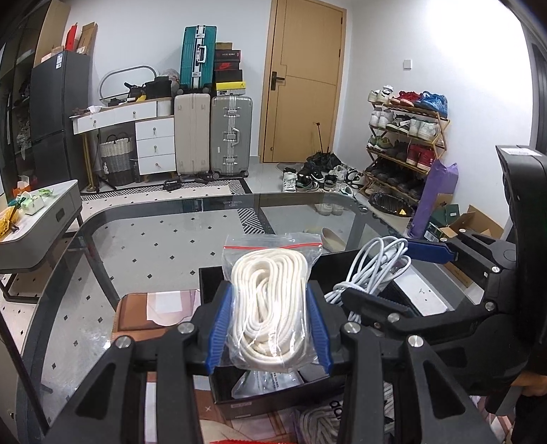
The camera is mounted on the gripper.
Looking through the camera, the spot at pixel column 139, row 294 is about 23cm away.
Of the spot at pixel column 272, row 355 and the spot at pixel column 141, row 90, the one nearer the lens is the spot at pixel column 272, row 355.
Of the spot at pixel column 128, row 102 and the spot at pixel column 419, row 365, the camera is closer to the spot at pixel column 419, row 365.
Of the spot at pixel column 395, row 170 and the spot at pixel column 428, row 163, the camera is farther from the spot at pixel column 395, row 170.
As the crow flies, the spot at pixel column 428, row 163 to the spot at pixel column 128, row 102 is 235cm.
The straight-line distance between the spot at pixel column 395, row 170 and the spot at pixel column 141, row 90 is 227cm.
